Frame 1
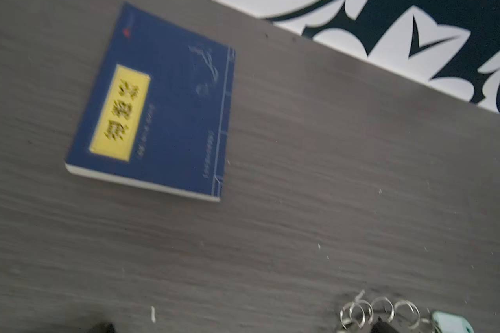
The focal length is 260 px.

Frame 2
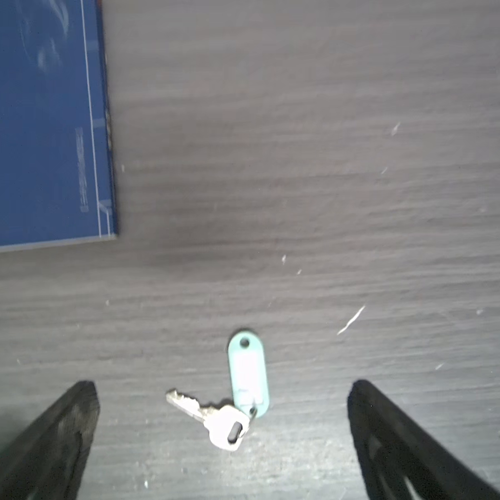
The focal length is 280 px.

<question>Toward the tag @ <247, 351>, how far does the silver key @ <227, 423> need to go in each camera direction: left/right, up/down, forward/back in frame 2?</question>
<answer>right by 1.3 cm, up by 4.1 cm and forward by 0.2 cm</answer>
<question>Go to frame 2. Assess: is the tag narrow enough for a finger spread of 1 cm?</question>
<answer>no</answer>
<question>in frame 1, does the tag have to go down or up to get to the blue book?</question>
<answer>up</answer>
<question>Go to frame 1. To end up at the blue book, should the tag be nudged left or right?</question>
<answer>left</answer>
